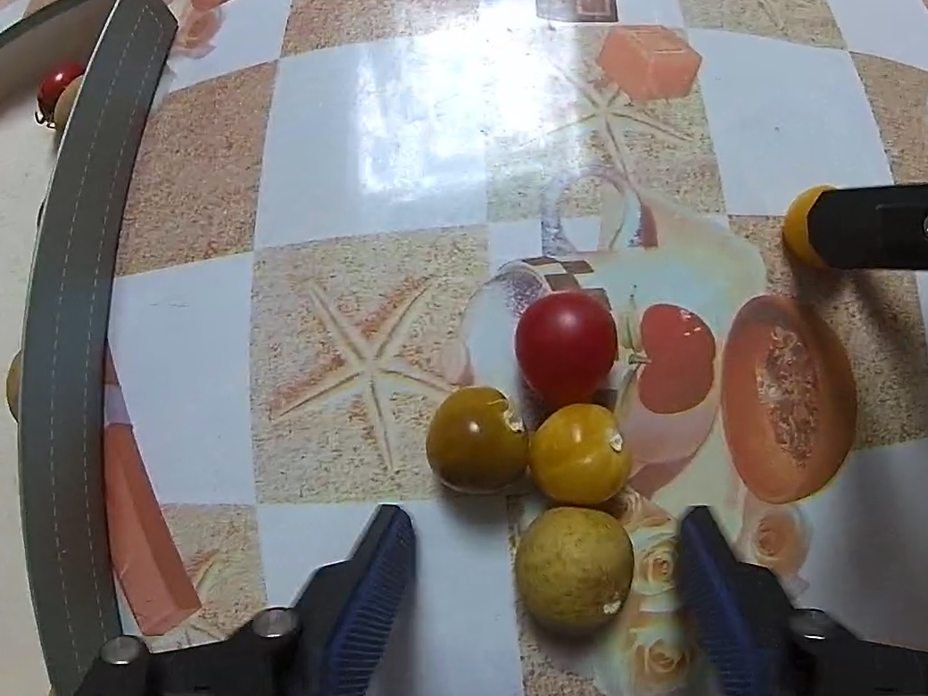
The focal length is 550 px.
(1) Looking at this photo, what's the depth of the tan-brown round fruit seen at column 575, row 554?
Solution: 103 mm
(2) Width across the tan-brown round fruit seen at column 575, row 554, please.
Solution: 24 mm
